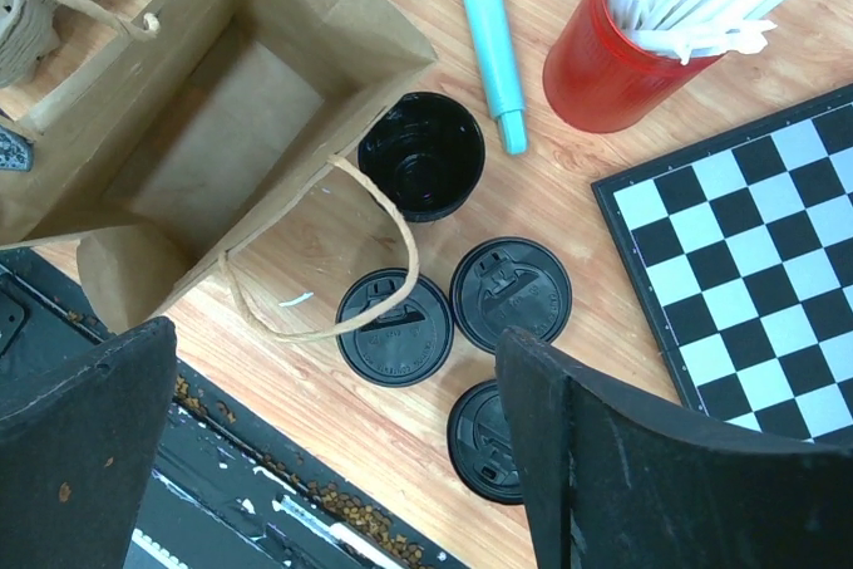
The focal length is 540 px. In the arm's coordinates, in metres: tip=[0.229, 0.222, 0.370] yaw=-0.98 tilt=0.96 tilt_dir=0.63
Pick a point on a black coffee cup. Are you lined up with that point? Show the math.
Black coffee cup: pixel (422, 153)
Going straight down, the gripper lands at: (374, 317)
Error right in the picture ≈ 0.041 m
Error up in the picture ≈ 0.142 m
Picture right, in the arm's axes = (cos(yaw), sin(yaw)) = (cos(-0.98), sin(-0.98)) = (0.557, -0.830)
Picture up, in the arm's axes = (-sin(yaw), cos(yaw)) = (0.830, 0.557)
Move = error right × picture right + error up × picture up = 0.041 × (0.557, -0.830) + 0.142 × (0.830, 0.557) = (0.141, 0.045) m
New position = tip + move = (0.229, 0.222) + (0.141, 0.045) = (0.370, 0.267) m
Length of the move = √(0.141² + 0.045²) = 0.148 m
Lined up (within 0.02 m)? 0.148 ≥ 0.02, so no
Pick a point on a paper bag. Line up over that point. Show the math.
Paper bag: pixel (193, 128)
Going straight down, the gripper lands at: (374, 317)
Error right in the picture ≈ -0.163 m
Error up in the picture ≈ 0.170 m
Picture right, in the arm's axes = (cos(yaw), sin(yaw)) = (cos(-0.98), sin(-0.98)) = (0.557, -0.830)
Picture up, in the arm's axes = (-sin(yaw), cos(yaw)) = (0.830, 0.557)
Move = error right × picture right + error up × picture up = -0.163 × (0.557, -0.830) + 0.170 × (0.830, 0.557) = (0.050, 0.230) m
New position = tip + move = (0.229, 0.222) + (0.050, 0.230) = (0.279, 0.452) m
Length of the move = √(0.050² + 0.230²) = 0.235 m
Lined up before the move (within 0.02 m)? 0.235 ≥ 0.02, so no
